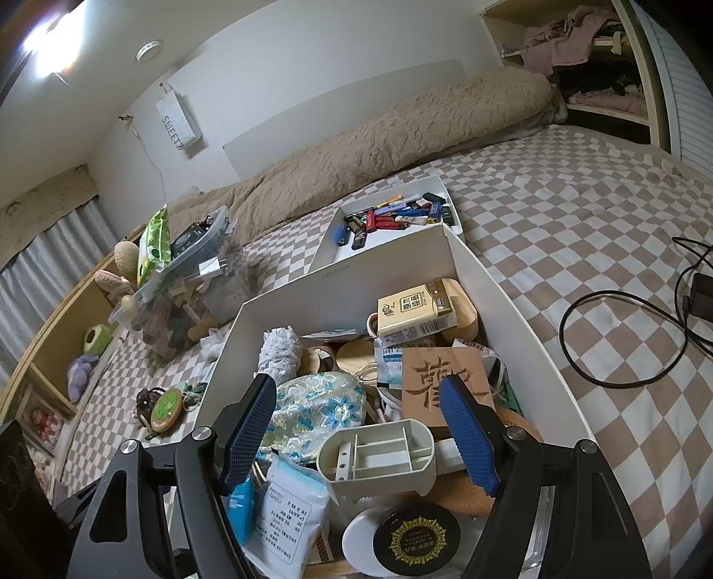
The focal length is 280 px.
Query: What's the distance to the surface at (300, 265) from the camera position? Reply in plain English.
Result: It's roughly 61.6 centimeters from the lens.
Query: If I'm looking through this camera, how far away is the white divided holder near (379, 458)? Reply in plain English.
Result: Looks like 13.7 centimeters.
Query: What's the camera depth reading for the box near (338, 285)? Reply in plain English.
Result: About 31.7 centimeters from the camera.
